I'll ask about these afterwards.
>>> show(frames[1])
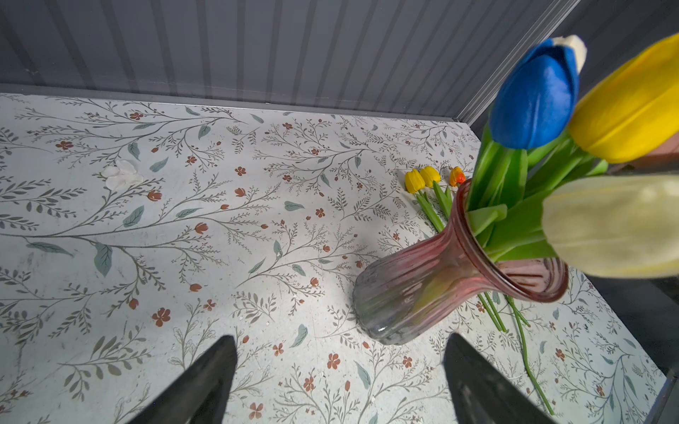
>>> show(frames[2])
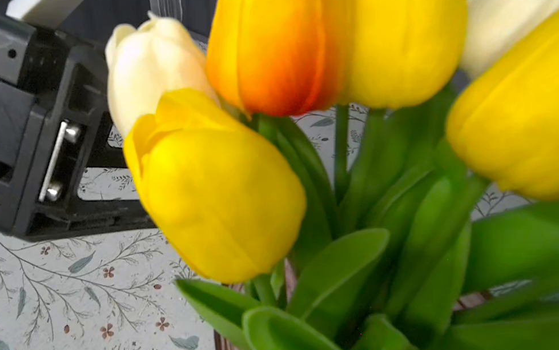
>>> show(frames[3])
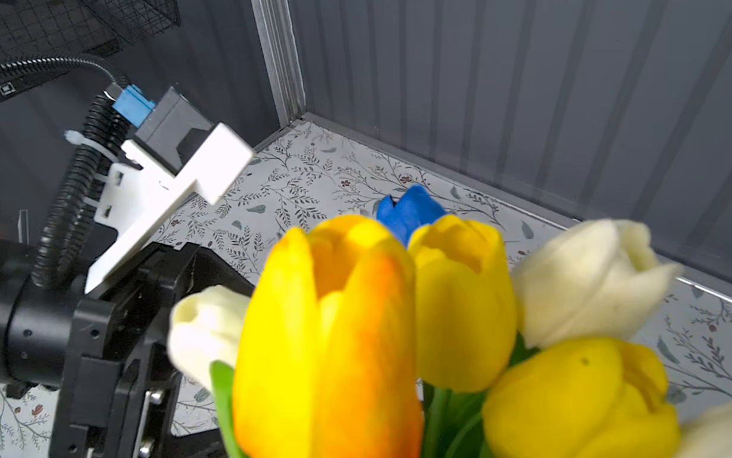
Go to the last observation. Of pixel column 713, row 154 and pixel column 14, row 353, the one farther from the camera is pixel column 713, row 154.
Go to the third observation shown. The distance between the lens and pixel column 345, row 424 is 6cm.
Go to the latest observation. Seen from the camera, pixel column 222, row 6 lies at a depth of 63cm.
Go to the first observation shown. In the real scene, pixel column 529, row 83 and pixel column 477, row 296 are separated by 40cm, point to point.
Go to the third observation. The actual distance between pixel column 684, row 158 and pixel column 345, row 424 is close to 50cm.
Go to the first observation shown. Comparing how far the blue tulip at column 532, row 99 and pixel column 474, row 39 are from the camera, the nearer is the blue tulip at column 532, row 99.
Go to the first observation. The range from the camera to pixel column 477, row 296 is 42cm.
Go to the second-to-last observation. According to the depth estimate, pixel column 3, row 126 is 11cm from the camera.
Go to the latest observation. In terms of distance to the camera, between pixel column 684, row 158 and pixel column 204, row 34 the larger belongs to pixel column 204, row 34.
